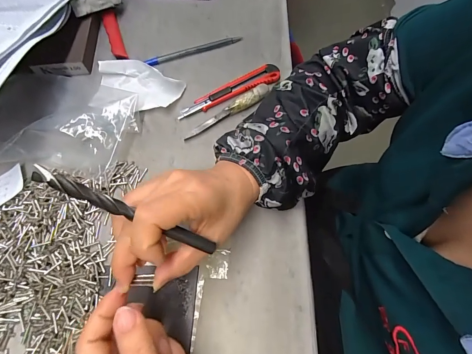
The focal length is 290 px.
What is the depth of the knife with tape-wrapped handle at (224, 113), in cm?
34.3
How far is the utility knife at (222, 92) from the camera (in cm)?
36.1
